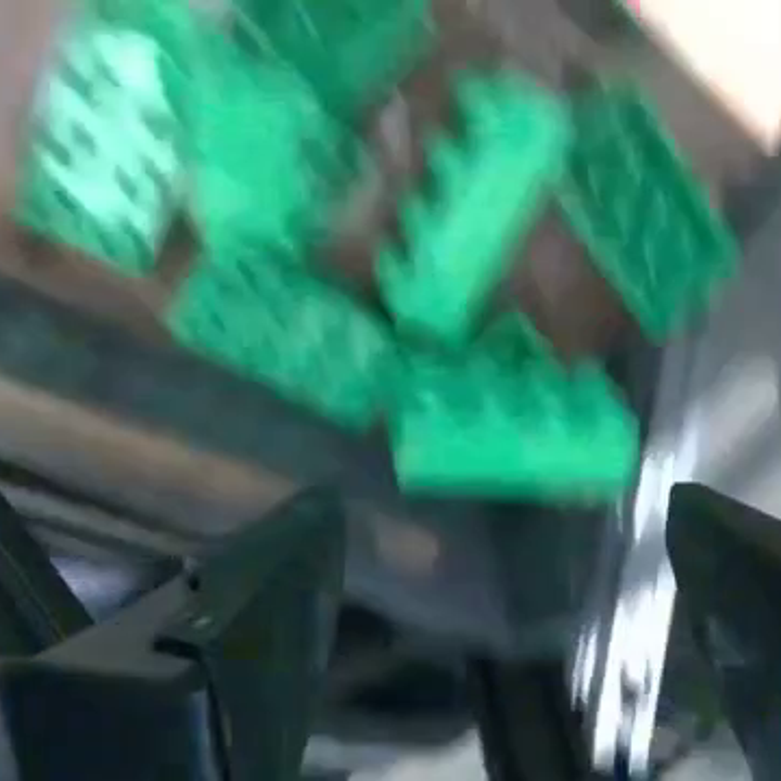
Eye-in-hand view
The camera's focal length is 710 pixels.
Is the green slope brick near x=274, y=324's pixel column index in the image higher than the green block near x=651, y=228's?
no
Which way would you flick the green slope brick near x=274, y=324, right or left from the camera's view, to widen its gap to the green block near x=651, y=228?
left
